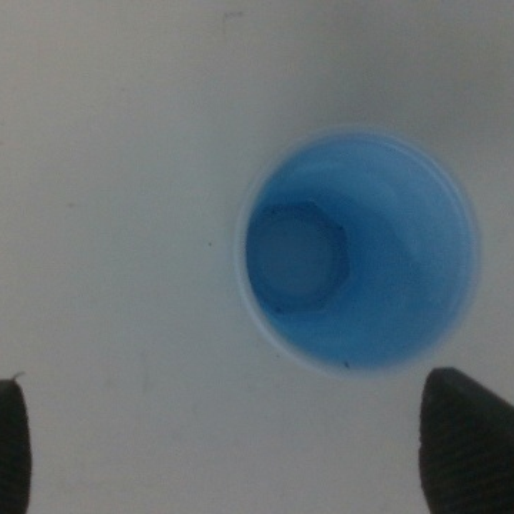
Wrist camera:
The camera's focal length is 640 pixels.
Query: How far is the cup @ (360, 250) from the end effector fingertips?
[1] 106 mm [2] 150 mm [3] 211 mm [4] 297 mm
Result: 2
